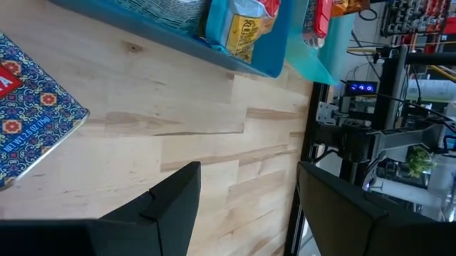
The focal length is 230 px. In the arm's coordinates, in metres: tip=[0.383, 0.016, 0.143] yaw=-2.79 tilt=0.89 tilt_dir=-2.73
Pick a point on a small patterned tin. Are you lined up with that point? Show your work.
Small patterned tin: pixel (43, 114)
Going straight down, the gripper lands at: (104, 119)
Error right in the image: about -0.051 m
Error up in the image: about 0.020 m
Image right, in the arm's axes = (cos(yaw), sin(yaw)) = (cos(-2.79), sin(-2.79)) = (-0.939, -0.344)
Image up, in the arm's axes = (-sin(yaw), cos(yaw)) = (0.344, -0.939)
Move = error right * image right + error up * image up = -0.051 * (-0.939, -0.344) + 0.020 * (0.344, -0.939) = (0.055, -0.001) m
New position = tip + move = (0.383, 0.016) + (0.055, -0.001) = (0.438, 0.015) m
Distance to move = sqrt(0.055^2 + (-0.001)^2) = 0.055 m
Lined up (within 0.02 m)? 0.055 >= 0.02, so no
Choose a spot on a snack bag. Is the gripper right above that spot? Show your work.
Snack bag: pixel (241, 18)
Going straight down, the gripper lands at: (104, 119)
Error right in the image: about 0.075 m
Error up in the image: about 0.080 m
Image right, in the arm's axes = (cos(yaw), sin(yaw)) = (cos(-2.79), sin(-2.79)) = (-0.939, -0.344)
Image up, in the arm's axes = (-sin(yaw), cos(yaw)) = (0.344, -0.939)
Move = error right * image right + error up * image up = 0.075 * (-0.939, -0.344) + 0.080 * (0.344, -0.939) = (-0.043, -0.101) m
New position = tip + move = (0.383, 0.016) + (-0.043, -0.101) = (0.340, -0.085) m
Distance to move = sqrt((-0.043)^2 + (-0.101)^2) = 0.110 m
Lined up (within 0.02 m)? 0.110 >= 0.02, so no
